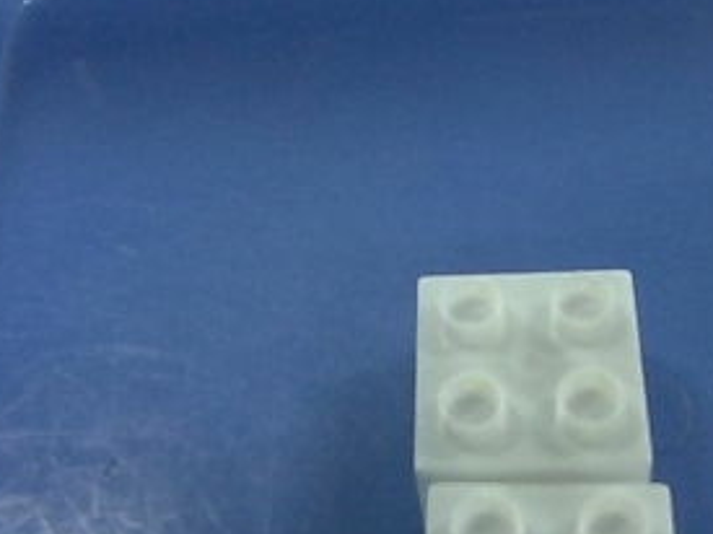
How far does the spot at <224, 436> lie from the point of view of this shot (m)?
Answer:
0.192 metres
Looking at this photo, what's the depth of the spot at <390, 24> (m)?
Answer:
0.243 metres
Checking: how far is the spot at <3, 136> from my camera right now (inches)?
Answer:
9.3 inches
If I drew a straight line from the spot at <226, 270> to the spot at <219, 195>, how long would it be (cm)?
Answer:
1.7 centimetres
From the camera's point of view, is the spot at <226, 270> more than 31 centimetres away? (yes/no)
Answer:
no
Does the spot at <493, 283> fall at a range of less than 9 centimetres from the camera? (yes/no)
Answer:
no
